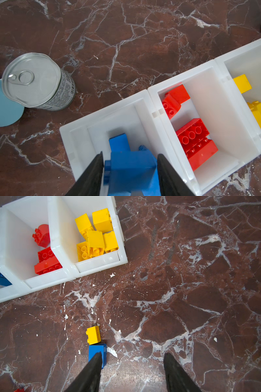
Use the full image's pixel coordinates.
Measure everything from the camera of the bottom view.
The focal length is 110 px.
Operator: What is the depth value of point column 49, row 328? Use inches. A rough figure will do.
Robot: 10
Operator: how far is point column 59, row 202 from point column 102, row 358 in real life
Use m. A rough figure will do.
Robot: 0.31
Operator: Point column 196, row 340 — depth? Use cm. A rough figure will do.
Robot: 21
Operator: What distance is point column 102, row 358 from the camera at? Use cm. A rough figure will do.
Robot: 22
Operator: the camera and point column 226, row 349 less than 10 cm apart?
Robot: nope
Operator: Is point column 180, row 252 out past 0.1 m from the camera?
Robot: yep
